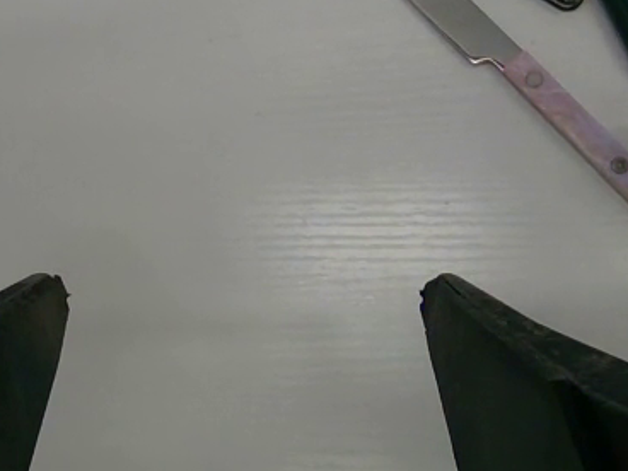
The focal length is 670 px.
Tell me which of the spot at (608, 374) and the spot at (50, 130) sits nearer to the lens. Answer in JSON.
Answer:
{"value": "spot at (608, 374)"}
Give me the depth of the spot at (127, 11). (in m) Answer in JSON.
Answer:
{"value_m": 0.311}
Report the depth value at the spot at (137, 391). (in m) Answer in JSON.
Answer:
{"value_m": 0.295}
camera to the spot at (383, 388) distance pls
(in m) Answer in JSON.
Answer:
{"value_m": 0.276}
